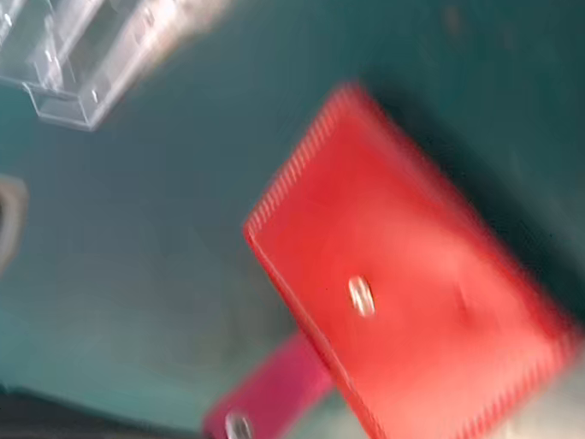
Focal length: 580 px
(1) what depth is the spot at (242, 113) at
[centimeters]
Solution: 25.5cm or so.
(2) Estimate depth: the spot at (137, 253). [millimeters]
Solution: About 310mm.
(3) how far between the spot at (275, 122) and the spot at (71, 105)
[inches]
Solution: I get 6.7in.
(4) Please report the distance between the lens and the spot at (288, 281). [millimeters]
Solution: I'd say 213mm.
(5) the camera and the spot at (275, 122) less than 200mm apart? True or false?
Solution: False
